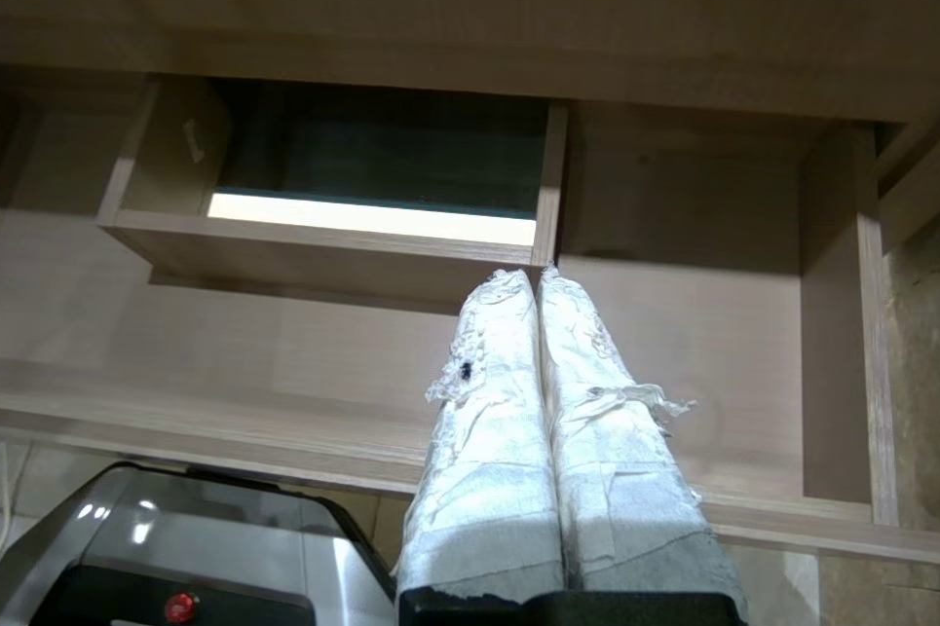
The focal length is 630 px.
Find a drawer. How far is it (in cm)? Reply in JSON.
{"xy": [344, 193], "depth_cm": 73.2}
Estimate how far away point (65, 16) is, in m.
0.496
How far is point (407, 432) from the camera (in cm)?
61.2
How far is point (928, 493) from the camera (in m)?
0.573
